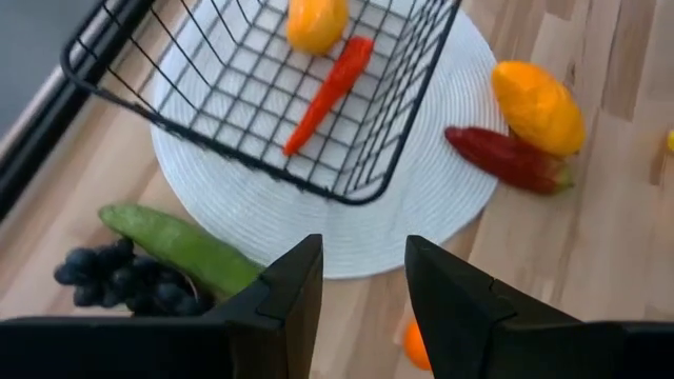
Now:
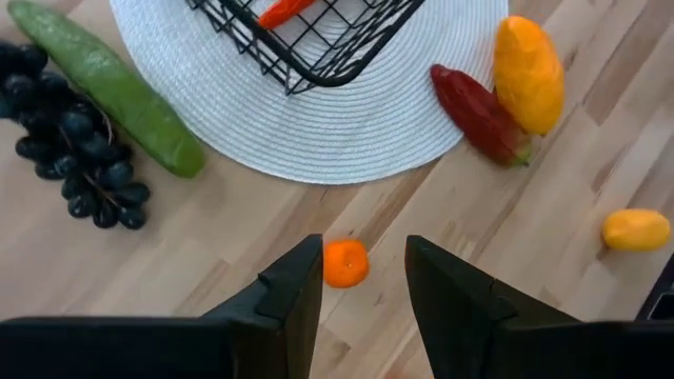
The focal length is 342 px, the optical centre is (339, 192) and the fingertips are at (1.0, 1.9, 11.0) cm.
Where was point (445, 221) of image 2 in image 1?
[514, 268]
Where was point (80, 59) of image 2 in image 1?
[158, 237]
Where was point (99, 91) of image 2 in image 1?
[178, 258]
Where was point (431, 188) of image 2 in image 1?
[487, 241]
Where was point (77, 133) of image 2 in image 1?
[169, 299]
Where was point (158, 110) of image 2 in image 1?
[226, 256]
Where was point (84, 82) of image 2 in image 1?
[165, 254]
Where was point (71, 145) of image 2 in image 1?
[166, 310]
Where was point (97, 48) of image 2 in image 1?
[167, 222]
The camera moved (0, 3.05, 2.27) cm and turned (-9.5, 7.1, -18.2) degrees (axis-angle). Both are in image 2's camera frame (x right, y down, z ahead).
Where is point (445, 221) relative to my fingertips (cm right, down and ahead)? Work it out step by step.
In image 1: (514, 268)
Lens distortion: small
With the camera's turn undone = (514, 268) rotated by (9.5, -7.1, 18.2) degrees = (439, 249)
Disparity in y = 249 − 221 = 28 px
Pixels from centre = 249 − 192 = 57 px
Depth = (focal length × move down − pixels from centre × move ahead) / disparity = (342 × 3.05 − 57 × 2.27) / 28 = (1043.1 − 129.39) / 28 = 913.71 / 28 = 32.6 cm
Right of the camera = (x − centre x) × depth / focal length = (445 − 339) × 32.6 / 342 = 10.1 cm
Down from the camera = (y − centre y) × depth / focal length = (221 − 192) × 32.6 / 342 = 2.8 cm
Offset = (right, down, depth) − fingertips = (10.1, 2.8, 32.6) − (1.0, 1.9, 11.0) = (9.1, 0.9, 21.6) cm
Would the fingertips close on that exact spot? no
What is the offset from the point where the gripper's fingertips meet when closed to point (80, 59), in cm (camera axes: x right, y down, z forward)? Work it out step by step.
In image 1: (158, 237)
Lens distortion: small
With the camera's turn undone = (158, 237) rotated by (9.5, -7.1, 18.2) degrees = (103, 111)
Disparity in y = 111 − 59 = 52 px
Pixels from centre = 111 − 192 = -81 px
Depth = (focal length × move down − pixels from centre × move ahead) / disparity = (342 × 3.05 − (-81) × 2.27) / 52 = (1043.1 − (-183.87)) / 52 = 1226.97 / 52 = 23.6 cm
Right of the camera ≈ -18.1 cm
Down from the camera ≈ -9.3 cm
Offset = (right, down, depth) − fingertips = (-18.1, -9.3, 23.6) − (1.0, 1.9, 11.0) = (-19.1, -11.2, 12.6) cm
Would the fingertips close on that exact spot? no
